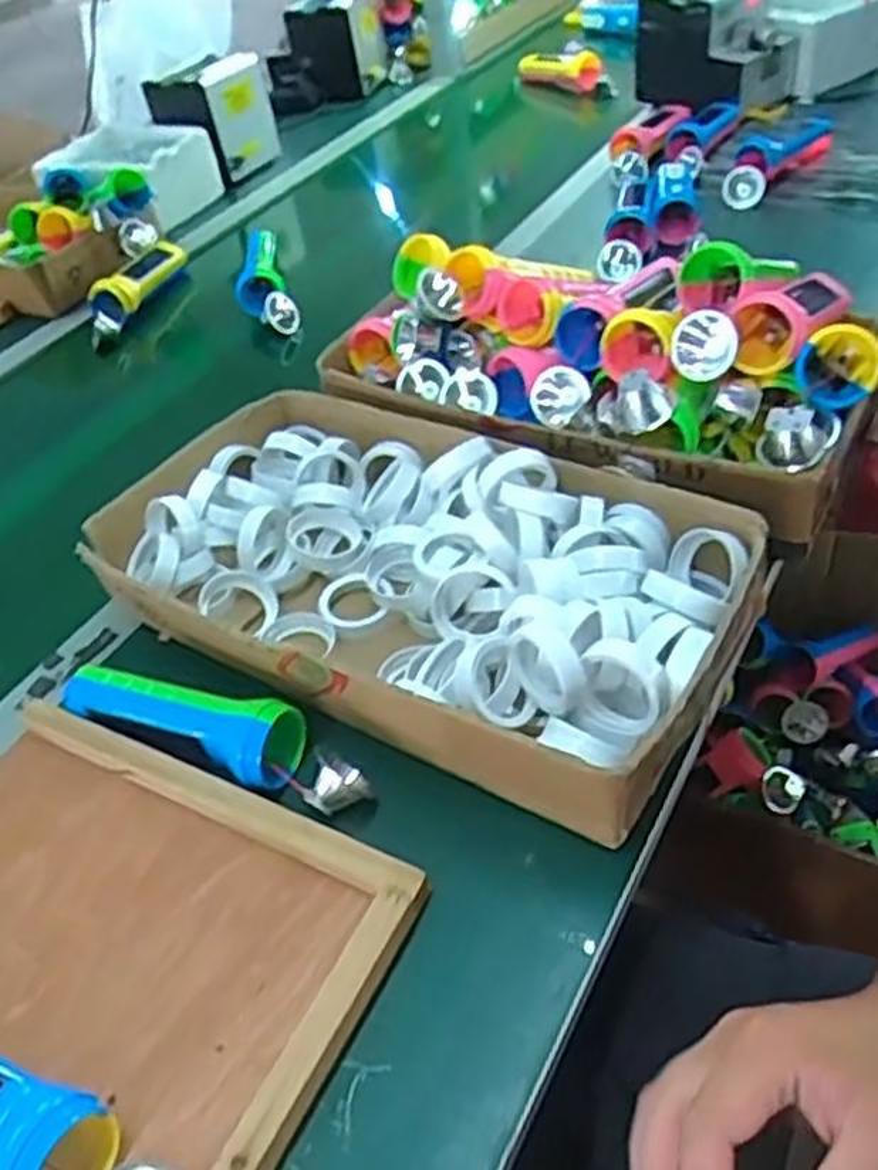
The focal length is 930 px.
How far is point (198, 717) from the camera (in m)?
0.551
